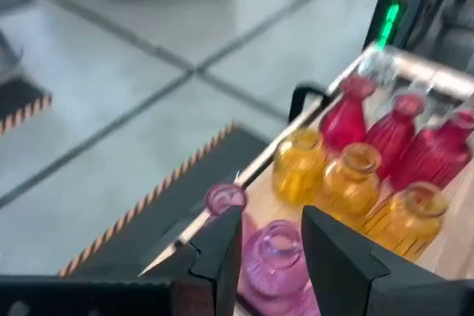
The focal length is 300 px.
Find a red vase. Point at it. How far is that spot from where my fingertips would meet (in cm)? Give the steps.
Where the fingertips would meet: at (276, 219), depth ≈ 11.0 cm
Red vase: at (390, 134), depth ≈ 36.4 cm
Forward = object depth - fingertip depth = 36.4 - 11.0 = 25.4 cm
Right of the fingertips ≈ 16.4 cm
Down from the fingertips ≈ -6.0 cm
Straight-line distance = √(forward² + right² + down²) = √(25.4² + 16.4² + (-6.0)²) = 30.8 cm
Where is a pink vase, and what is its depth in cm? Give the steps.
Position in the image: (436, 156)
Edges: (418, 134), (457, 173)
Apparent span = √((457 - 418)² + (173 - 134)²) = 55 px
True span ≈ 6.2 cm
Distance = focal length × true span / apparent span = 300 × 6.2 / 55 = 33.8 cm
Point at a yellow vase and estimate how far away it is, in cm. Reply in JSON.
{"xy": [403, 224], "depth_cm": 27.2}
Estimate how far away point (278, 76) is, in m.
2.204
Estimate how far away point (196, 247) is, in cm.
7.1
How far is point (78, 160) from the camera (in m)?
1.723
